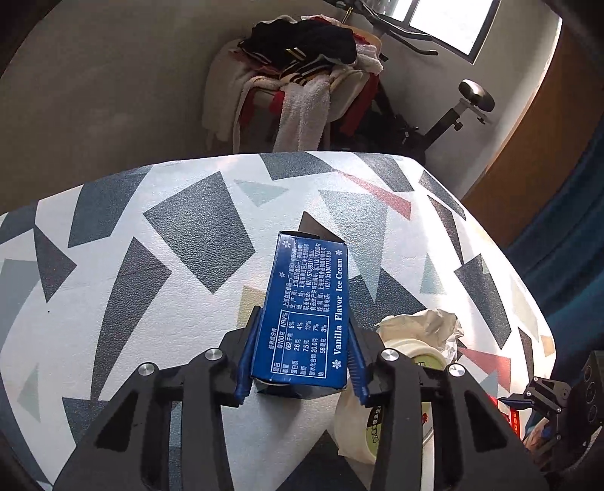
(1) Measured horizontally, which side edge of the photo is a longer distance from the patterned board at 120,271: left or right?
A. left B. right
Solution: B.
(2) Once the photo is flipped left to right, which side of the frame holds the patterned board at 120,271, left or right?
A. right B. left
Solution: A.
